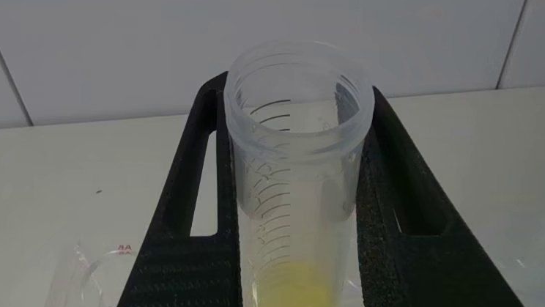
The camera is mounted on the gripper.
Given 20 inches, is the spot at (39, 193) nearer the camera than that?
Yes.
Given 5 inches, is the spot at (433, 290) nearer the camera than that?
Yes.
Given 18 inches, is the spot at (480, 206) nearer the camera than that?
Yes.
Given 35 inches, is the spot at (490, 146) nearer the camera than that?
Yes.
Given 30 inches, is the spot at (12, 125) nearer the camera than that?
Yes.
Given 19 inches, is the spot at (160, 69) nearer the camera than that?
Yes.
